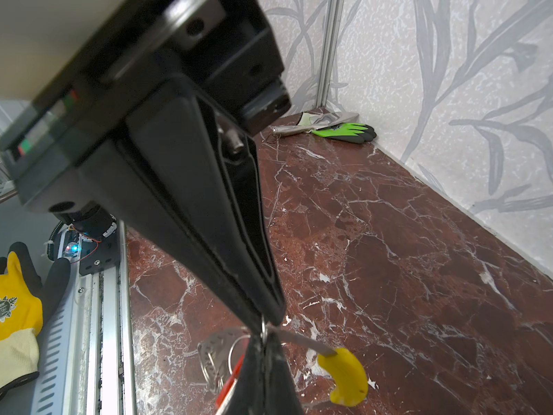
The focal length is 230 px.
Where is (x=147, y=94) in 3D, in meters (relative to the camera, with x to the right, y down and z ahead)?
(-0.035, -0.029, 0.062)

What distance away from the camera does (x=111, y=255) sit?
44.3cm

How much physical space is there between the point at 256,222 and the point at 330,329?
34.4 centimetres

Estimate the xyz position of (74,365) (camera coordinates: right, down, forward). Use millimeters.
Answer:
(-306, 222, 329)

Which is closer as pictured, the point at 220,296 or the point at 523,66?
the point at 220,296

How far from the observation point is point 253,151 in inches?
4.41

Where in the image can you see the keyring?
[304, 342]

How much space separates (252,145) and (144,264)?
17.26 inches

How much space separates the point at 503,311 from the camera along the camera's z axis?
1.356ft

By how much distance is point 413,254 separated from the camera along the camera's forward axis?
1.574ft

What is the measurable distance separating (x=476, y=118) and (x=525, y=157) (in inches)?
4.31

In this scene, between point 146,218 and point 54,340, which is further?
point 54,340

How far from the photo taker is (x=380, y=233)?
1.678ft

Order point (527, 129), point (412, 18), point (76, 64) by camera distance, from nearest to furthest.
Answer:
point (76, 64)
point (527, 129)
point (412, 18)

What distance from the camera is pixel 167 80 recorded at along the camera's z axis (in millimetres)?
61

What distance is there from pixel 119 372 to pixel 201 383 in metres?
0.125

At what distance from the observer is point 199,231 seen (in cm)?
7.3

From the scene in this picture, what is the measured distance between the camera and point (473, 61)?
1.631 ft
